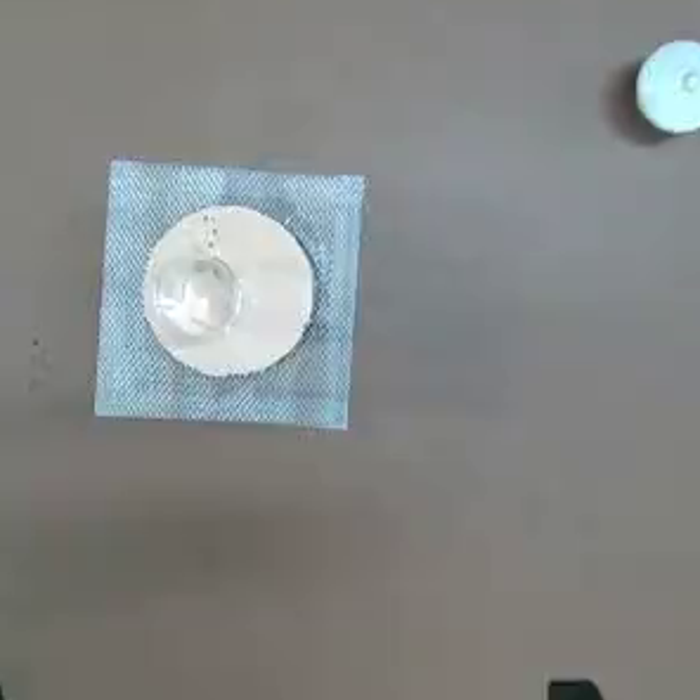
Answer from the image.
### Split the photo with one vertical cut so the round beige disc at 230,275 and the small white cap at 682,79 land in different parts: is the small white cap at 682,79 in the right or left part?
right

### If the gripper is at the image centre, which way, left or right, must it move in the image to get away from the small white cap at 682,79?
left

